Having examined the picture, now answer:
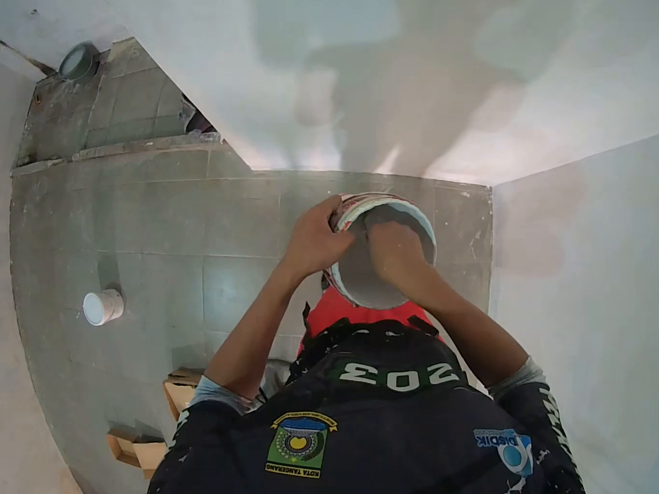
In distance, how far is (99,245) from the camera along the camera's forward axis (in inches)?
53.22

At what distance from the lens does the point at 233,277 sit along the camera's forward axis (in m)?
1.40

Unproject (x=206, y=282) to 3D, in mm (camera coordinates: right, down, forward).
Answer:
(-619, 176, 1402)

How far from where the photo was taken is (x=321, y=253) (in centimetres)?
39.9

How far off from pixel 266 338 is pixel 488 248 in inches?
56.74

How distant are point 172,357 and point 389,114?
150.5 cm

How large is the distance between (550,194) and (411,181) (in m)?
0.69

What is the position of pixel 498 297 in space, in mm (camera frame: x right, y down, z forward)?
(872, 255, 1342)

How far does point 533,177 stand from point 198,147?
163.1 cm

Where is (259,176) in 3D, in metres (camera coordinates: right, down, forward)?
(-0.349, -0.349, 1.422)

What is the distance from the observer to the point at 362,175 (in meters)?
1.47

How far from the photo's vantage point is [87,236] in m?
1.35

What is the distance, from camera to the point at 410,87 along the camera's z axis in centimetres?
57.0

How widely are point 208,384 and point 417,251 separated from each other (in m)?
0.35

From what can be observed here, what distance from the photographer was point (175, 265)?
1382 mm

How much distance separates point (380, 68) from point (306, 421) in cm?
59.3

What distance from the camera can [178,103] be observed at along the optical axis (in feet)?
4.42

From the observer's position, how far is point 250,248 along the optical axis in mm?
1418
